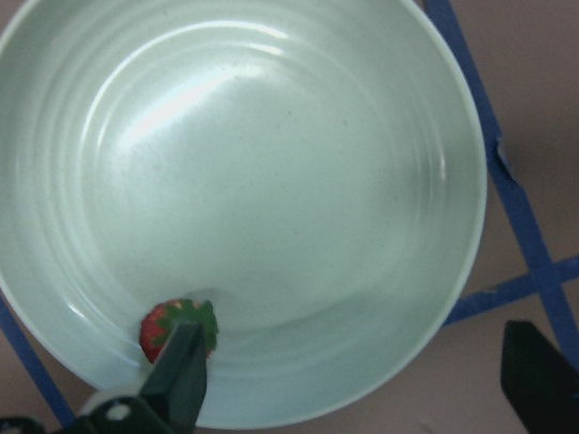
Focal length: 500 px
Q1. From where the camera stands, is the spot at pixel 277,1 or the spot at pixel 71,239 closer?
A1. The spot at pixel 277,1 is closest.

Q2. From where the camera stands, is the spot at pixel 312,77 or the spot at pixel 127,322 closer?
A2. The spot at pixel 312,77 is closest.

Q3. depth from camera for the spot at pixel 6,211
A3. Somewhere near 21.0 cm.

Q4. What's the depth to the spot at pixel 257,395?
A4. The camera is 21.5 cm from the spot at pixel 257,395.

